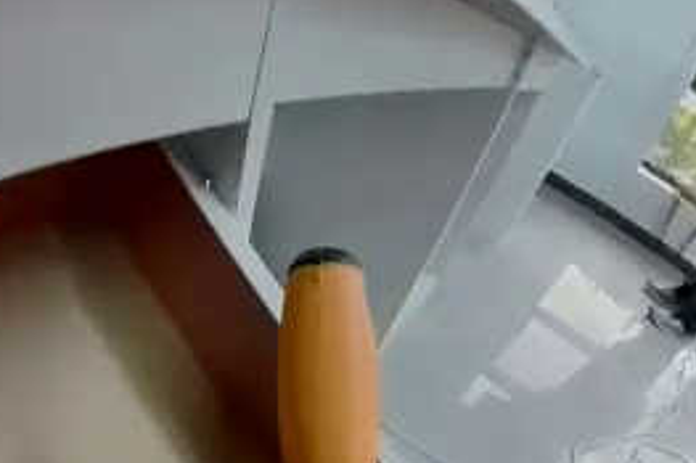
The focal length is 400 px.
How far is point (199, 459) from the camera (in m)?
0.22
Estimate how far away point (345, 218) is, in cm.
83.5
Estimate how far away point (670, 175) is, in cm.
220.6
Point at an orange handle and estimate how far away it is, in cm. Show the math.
Position in the image: (329, 353)
Edges: (281, 440), (377, 440)
Size in pixels = 377 - 281 = 96 px
Physical size ≈ 2.4 cm
Distance = focal length · physical size / size in pixels = 400 · 2.4 / 96 = 10.0 cm
